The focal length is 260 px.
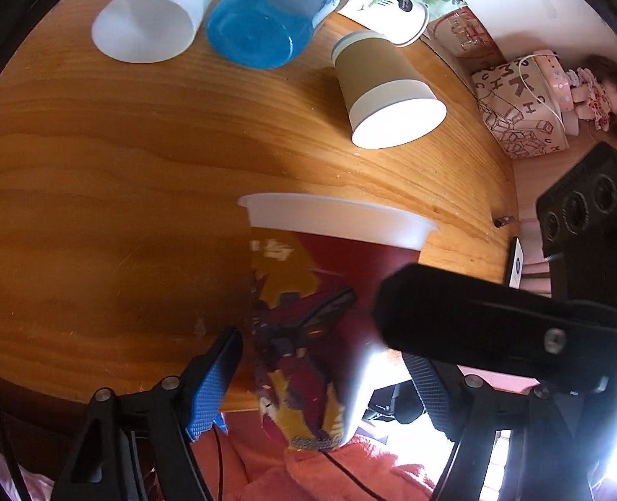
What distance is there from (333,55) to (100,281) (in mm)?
217

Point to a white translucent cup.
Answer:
(150,20)

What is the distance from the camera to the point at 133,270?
108 mm

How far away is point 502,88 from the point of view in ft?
1.003

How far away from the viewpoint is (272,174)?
150mm

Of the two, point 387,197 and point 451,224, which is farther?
point 451,224

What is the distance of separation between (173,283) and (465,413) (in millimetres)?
136

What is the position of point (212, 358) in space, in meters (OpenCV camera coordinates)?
(-0.036, 0.039, 0.085)

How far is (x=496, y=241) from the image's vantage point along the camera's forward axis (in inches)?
13.12

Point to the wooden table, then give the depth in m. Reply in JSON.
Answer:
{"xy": [108, 183], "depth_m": 0.101}

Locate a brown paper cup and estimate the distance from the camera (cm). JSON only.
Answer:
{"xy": [385, 91], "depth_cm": 13.1}

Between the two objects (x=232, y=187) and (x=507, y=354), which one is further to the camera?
(x=232, y=187)

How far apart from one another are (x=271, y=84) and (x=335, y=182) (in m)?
0.084

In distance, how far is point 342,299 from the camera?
0.080 metres

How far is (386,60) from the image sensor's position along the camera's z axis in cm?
13.3

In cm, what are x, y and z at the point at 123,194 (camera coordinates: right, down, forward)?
(-9.5, -3.0, 10.6)

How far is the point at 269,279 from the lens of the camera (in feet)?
0.285

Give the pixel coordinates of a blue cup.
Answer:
(264,24)

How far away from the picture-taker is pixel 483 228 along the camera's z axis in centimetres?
30.2

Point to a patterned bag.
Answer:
[516, 104]

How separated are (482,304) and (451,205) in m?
0.253

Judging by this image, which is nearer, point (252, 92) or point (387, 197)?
point (252, 92)
